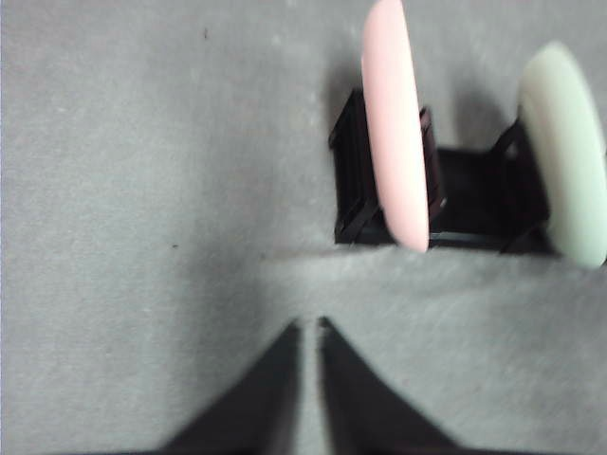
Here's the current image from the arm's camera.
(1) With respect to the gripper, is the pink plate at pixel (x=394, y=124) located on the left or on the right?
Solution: Right.
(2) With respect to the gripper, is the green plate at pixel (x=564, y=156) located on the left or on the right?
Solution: Right.
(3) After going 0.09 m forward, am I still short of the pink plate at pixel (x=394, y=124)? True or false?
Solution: True.
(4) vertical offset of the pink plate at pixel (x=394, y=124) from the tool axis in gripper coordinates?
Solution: 0.038 m up.
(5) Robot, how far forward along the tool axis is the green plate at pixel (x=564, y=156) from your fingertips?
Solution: About 0.208 m.
